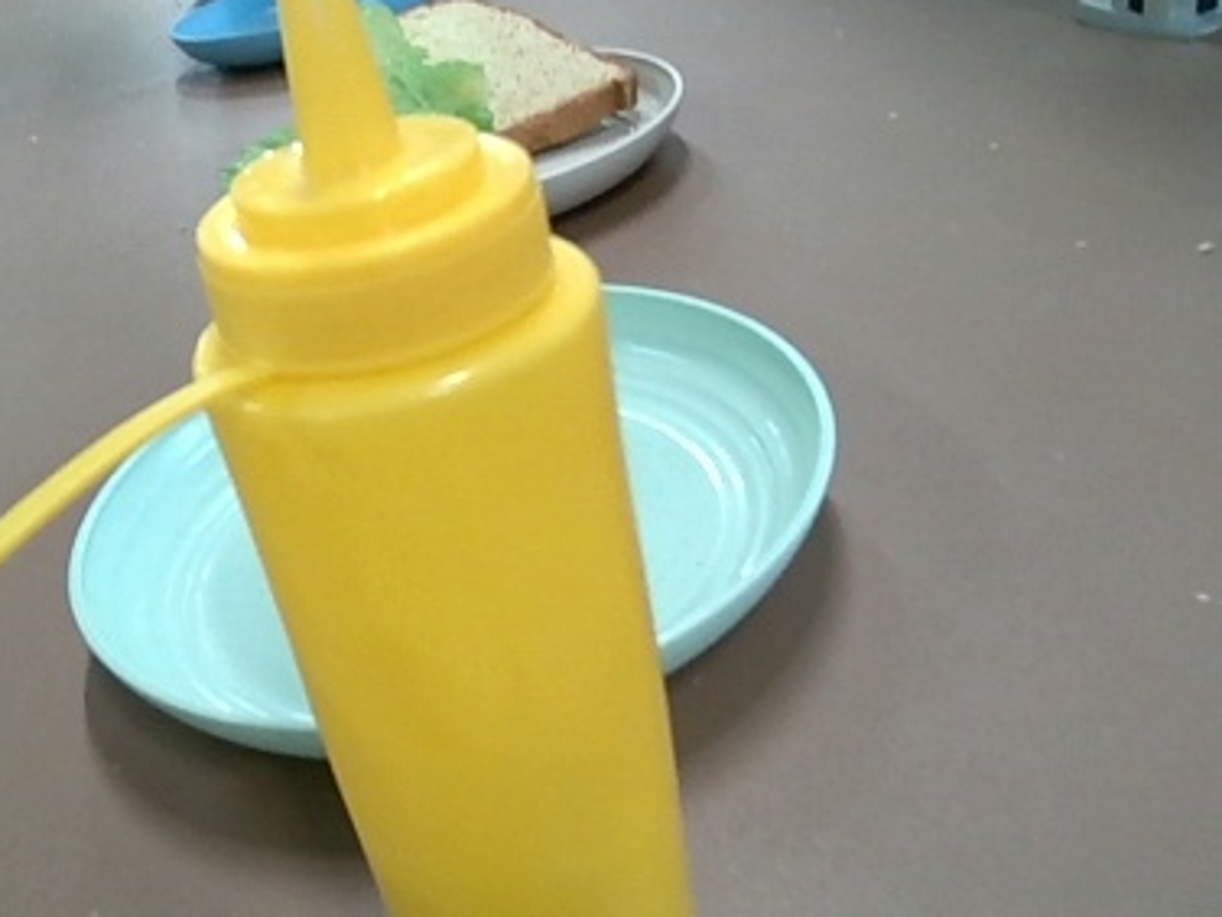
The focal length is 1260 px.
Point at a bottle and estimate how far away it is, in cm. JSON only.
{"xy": [430, 469], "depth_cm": 12.8}
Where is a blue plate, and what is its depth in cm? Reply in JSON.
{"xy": [235, 30], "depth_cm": 87.9}
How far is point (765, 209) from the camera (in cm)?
48.1
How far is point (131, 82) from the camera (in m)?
0.897
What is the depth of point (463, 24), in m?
0.622
